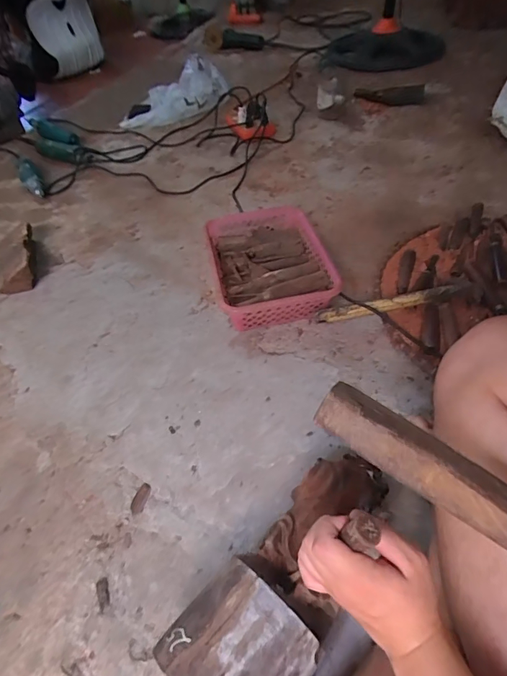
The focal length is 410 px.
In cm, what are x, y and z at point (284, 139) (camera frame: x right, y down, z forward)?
(8.9, -57.7, 117.8)

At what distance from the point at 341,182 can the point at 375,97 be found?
404mm

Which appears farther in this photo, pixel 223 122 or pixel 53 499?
pixel 223 122

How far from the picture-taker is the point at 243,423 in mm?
641

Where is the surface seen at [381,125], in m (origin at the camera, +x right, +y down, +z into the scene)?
(0.386, -0.642, 1.223)

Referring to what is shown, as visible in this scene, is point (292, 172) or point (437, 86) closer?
point (292, 172)

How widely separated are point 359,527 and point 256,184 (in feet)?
3.127

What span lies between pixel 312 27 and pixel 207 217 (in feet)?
3.639

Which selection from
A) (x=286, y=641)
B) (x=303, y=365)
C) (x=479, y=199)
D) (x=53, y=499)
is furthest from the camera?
(x=479, y=199)

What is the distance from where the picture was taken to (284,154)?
114.5 cm

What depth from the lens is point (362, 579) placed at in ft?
1.040

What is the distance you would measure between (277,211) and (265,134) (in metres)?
0.393

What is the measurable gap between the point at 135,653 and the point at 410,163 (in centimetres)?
117.5

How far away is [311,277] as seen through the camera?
2.547ft

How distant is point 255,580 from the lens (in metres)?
0.406

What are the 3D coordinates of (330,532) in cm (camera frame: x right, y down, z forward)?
(6.4, 16.1, 33.7)

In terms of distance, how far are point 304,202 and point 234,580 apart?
85.9 cm

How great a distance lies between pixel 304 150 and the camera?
3.762ft

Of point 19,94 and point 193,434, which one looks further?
point 19,94

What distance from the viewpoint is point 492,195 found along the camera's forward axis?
96.7 centimetres

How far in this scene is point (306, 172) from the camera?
110.2 centimetres

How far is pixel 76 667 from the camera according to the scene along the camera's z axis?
0.461m

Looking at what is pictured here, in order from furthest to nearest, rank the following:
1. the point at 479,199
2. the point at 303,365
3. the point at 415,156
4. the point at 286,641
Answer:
the point at 415,156 > the point at 479,199 > the point at 303,365 > the point at 286,641
